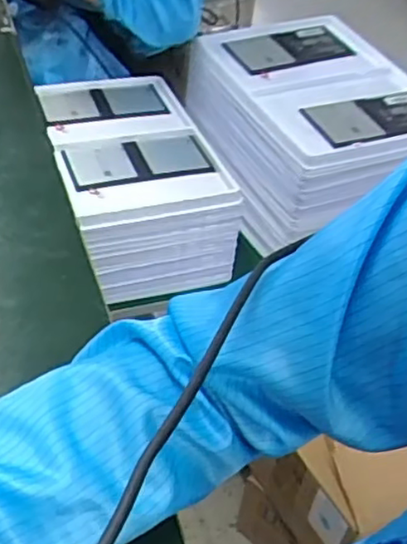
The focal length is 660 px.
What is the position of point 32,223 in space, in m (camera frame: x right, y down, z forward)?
(-0.145, -0.041, 0.553)

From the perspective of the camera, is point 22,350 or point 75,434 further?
point 22,350

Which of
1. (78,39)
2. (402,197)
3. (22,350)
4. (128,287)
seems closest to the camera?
(402,197)

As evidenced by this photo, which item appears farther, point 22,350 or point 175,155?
point 175,155

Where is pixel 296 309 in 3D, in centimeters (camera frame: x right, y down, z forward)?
(4.5, 1.8, 32.2)

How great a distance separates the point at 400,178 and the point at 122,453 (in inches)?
7.55

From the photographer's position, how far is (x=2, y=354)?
446mm

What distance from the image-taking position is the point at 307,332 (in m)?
0.319

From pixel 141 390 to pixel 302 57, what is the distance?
73.4 centimetres

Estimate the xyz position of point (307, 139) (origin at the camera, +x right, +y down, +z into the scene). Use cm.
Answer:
(12.3, -15.7, 79.7)

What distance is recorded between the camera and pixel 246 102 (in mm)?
857

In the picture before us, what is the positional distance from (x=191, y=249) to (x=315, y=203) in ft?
0.536

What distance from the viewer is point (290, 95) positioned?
88.0 centimetres

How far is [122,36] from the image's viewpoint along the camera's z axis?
104.9cm

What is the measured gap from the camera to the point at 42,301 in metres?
0.490

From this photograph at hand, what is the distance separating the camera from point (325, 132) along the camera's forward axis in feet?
2.725

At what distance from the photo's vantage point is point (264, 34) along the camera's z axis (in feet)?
3.197

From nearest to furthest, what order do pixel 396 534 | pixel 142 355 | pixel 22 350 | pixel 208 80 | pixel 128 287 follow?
pixel 142 355 < pixel 22 350 < pixel 396 534 < pixel 128 287 < pixel 208 80

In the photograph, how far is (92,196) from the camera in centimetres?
77.2

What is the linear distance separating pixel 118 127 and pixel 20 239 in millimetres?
387

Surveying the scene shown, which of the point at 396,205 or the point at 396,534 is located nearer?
the point at 396,205

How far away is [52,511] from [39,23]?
980 millimetres

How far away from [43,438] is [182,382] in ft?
0.260
